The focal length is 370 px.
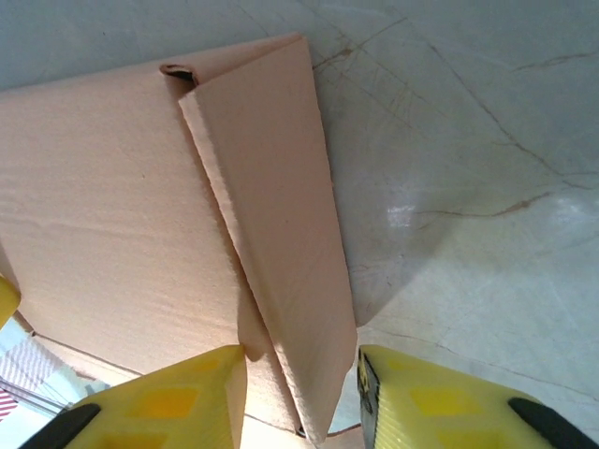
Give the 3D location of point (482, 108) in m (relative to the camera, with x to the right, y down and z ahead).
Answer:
(0.040, -0.025, 0.078)

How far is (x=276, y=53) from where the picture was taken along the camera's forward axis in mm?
74

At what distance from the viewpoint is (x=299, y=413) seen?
98 millimetres

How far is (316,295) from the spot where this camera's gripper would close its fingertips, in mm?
18

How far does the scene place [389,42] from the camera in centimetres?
7.9

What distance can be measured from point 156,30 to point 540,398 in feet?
0.522

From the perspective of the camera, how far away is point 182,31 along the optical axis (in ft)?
0.324

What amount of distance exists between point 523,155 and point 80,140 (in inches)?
3.81

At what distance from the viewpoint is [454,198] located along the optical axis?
3.60 inches

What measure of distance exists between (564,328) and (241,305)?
0.283ft

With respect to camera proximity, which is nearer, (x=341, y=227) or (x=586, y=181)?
(x=586, y=181)

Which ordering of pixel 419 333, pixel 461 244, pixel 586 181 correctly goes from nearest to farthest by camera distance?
1. pixel 586 181
2. pixel 461 244
3. pixel 419 333

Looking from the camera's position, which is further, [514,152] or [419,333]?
[419,333]

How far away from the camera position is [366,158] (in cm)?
9.6

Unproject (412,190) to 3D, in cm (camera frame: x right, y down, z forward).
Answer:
(3.0, -0.9, 9.5)

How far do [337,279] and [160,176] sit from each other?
5.9 cm

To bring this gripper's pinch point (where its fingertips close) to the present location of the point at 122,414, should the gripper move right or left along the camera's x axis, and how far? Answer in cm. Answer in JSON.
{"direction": "left", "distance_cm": 3.0}

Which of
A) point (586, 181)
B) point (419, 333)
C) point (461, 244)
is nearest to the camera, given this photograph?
point (586, 181)

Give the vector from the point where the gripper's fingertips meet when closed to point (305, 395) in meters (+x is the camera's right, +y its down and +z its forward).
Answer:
(0.001, 0.009, 0.002)

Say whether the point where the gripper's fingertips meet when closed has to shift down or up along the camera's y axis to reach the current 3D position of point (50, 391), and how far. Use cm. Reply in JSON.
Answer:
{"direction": "down", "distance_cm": 16.5}

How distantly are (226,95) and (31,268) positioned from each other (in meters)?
0.122

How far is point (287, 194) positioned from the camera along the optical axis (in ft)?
0.267

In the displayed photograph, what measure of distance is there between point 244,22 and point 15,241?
0.113 m

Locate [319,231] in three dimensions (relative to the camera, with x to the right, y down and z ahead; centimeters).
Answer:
(0.6, 0.1, 9.6)

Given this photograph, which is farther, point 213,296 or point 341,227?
point 341,227

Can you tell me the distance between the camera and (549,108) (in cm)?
7.3

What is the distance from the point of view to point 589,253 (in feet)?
0.277
